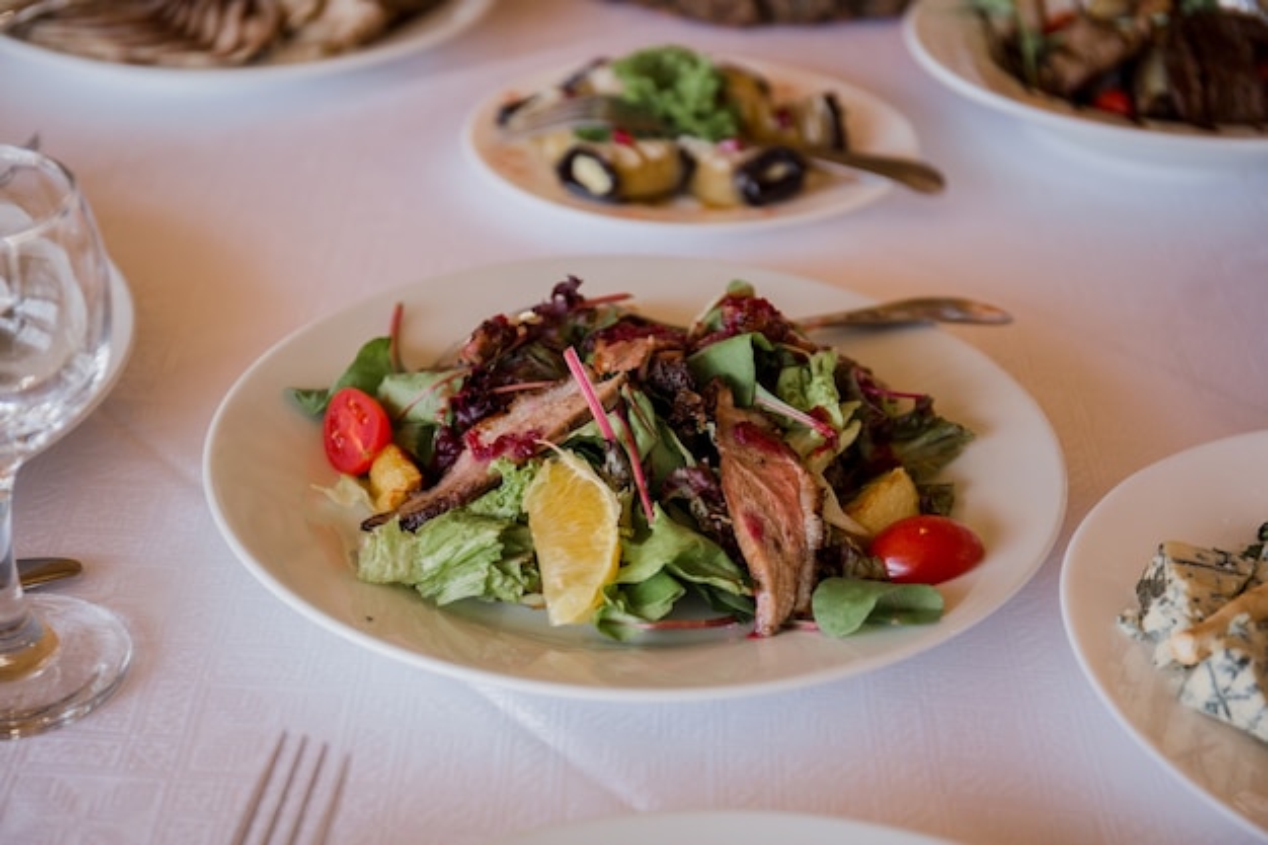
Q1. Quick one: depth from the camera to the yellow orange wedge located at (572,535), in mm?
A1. ~619 mm.

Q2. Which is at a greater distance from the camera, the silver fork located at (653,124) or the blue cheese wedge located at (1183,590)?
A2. The silver fork.

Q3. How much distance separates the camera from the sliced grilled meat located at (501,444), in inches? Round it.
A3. ~25 in.

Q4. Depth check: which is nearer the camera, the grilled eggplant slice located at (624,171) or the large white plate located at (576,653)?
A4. The large white plate.

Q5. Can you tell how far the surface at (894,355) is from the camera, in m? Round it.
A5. ~0.74 m.

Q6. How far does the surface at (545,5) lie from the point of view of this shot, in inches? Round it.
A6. ~44 in.

